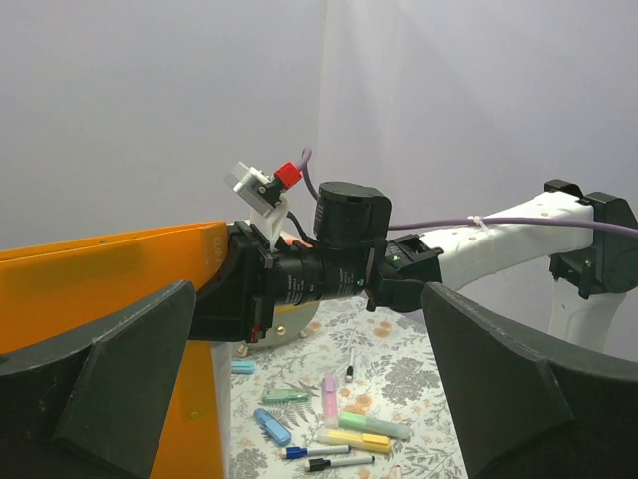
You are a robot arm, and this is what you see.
Checking the spot at 561,236 against the spot at 169,137, the farther from the camera turns out to be the spot at 169,137.
Between the spot at 68,443 and the spot at 331,83, the one that comes first in depth is the spot at 68,443.
Between the spot at 158,348 and the spot at 545,350, the more distant from the lens is the spot at 158,348.
The range from the camera to the spot at 622,53 is 65.6 centimeters.
